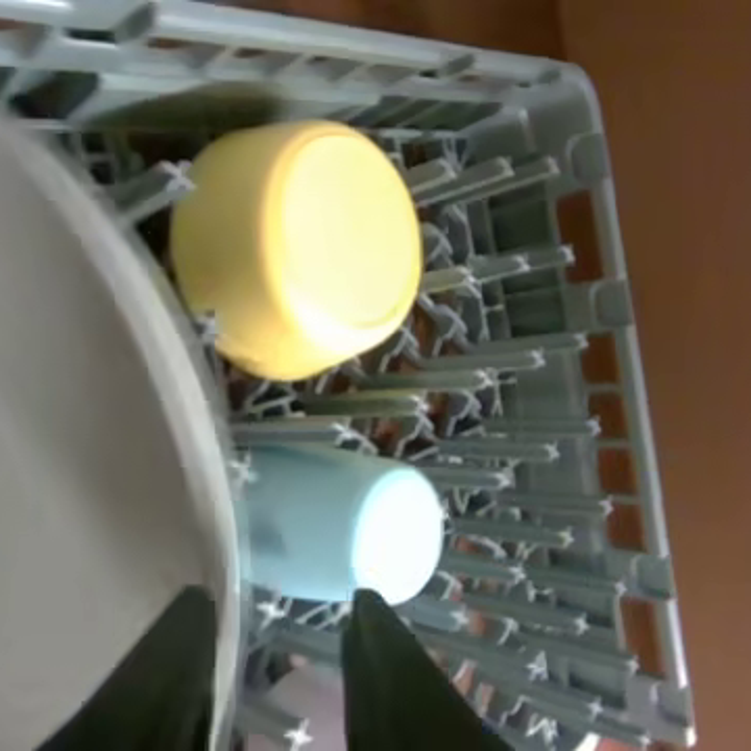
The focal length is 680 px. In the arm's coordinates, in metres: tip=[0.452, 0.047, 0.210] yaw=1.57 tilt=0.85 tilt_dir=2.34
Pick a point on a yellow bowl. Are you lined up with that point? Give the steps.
Yellow bowl: pixel (295, 247)
Going straight down, the gripper lands at: (9, 539)
Gap right in the picture ≈ 0.104 m
Gap up in the picture ≈ 0.103 m
Picture right, in the arm's axes = (cos(yaw), sin(yaw)) = (cos(1.57), sin(1.57)) = (0.001, 1.000)
Picture up, in the arm's axes = (-sin(yaw), cos(yaw)) = (-1.000, 0.001)
Move = gap right * picture right + gap up * picture up = 0.104 * (0.001, 1.000) + 0.103 * (-1.000, 0.001) = (-0.103, 0.104) m
Target = tip + move = (0.452, 0.047) + (-0.103, 0.104) = (0.349, 0.151) m
Length of the move = sqrt((-0.103)^2 + 0.104^2) = 0.146 m
Lined up (within 0.02 m)? 0.146 >= 0.02, so no
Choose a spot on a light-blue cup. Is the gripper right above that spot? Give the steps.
Light-blue cup: pixel (345, 528)
Going straight down, the gripper lands at: (9, 539)
Gap right in the picture ≈ 0.127 m
Gap up in the picture ≈ -0.005 m
Picture right, in the arm's axes = (cos(yaw), sin(yaw)) = (cos(1.57), sin(1.57)) = (0.001, 1.000)
Picture up, in the arm's axes = (-sin(yaw), cos(yaw)) = (-1.000, 0.001)
Move = gap right * picture right + gap up * picture up = 0.127 * (0.001, 1.000) + (-0.005) * (-1.000, 0.001) = (0.005, 0.127) m
Target = tip + move = (0.452, 0.047) + (0.005, 0.127) = (0.457, 0.174) m
Length of the move = sqrt(0.005^2 + 0.127^2) = 0.127 m
Lined up (within 0.02 m)? 0.127 >= 0.02, so no
